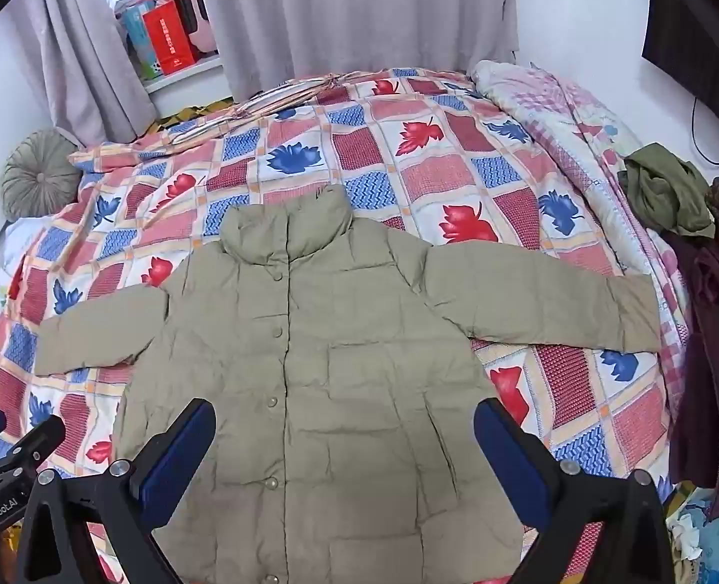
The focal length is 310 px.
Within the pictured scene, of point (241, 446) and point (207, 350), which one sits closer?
point (241, 446)

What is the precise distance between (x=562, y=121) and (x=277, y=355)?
2.933 ft

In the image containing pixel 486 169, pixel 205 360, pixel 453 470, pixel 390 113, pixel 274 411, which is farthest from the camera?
pixel 390 113

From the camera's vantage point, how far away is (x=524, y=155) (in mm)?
602

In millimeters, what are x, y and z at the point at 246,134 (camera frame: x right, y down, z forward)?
(-292, -425, 705)

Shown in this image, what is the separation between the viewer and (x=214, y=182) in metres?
0.593

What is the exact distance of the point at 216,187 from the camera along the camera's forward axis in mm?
593

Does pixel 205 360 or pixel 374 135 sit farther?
pixel 374 135

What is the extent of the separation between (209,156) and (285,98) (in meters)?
0.280

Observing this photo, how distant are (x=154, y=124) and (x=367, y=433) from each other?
52.92 inches

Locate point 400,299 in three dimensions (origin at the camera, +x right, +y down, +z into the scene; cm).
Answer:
(5.8, 1.1, 43.3)

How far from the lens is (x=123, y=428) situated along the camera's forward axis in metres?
0.328

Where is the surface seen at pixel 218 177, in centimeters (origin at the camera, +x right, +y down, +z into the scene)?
(-30.4, -25.7, 59.4)

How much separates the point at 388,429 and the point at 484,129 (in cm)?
74.7

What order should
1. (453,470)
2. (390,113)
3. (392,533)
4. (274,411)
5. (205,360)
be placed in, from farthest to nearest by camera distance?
1. (390,113)
2. (205,360)
3. (274,411)
4. (453,470)
5. (392,533)

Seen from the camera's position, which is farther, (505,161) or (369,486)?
(505,161)

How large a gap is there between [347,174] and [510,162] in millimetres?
370

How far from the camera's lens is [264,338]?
0.423 m

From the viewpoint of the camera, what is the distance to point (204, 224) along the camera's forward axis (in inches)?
22.41

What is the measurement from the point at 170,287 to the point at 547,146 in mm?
911

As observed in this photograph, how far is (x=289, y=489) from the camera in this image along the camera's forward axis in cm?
29.3

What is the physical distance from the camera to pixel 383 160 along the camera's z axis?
0.630 m

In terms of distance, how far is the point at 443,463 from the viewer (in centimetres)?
30.3
